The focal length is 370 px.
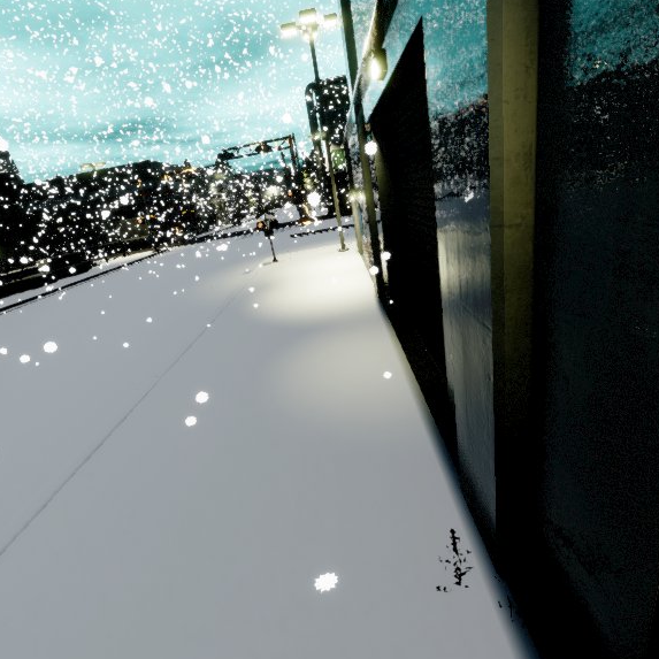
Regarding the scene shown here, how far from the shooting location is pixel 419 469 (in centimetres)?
411

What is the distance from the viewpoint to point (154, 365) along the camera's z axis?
9222mm

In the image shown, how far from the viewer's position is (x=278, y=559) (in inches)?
133

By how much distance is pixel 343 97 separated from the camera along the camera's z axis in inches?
1802

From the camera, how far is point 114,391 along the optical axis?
8.14 metres

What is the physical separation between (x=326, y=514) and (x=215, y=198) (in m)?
76.1

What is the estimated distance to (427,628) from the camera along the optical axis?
268 cm

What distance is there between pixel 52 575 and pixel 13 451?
4.06 m

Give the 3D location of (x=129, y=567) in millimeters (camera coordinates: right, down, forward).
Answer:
(-1930, 2291, 3556)

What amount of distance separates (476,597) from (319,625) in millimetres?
1213

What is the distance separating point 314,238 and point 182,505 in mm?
26691

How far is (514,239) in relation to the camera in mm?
1989

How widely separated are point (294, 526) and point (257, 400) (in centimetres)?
271

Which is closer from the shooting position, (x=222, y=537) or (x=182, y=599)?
(x=182, y=599)

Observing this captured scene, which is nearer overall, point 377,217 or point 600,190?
point 600,190

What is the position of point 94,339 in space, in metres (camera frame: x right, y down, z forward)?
(-7.95, 0.33, 12.39)

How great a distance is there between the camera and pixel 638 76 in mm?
1190

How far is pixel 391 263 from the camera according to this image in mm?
8990

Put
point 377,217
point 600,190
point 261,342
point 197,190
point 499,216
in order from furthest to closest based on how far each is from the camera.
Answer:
point 197,190
point 377,217
point 261,342
point 499,216
point 600,190

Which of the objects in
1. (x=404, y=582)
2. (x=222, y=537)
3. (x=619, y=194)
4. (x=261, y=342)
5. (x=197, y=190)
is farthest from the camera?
(x=197, y=190)

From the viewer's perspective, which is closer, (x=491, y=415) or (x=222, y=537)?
(x=491, y=415)

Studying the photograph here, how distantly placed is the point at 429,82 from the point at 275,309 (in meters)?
8.31

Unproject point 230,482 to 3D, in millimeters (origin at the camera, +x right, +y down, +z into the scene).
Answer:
(-1189, 1832, 4432)
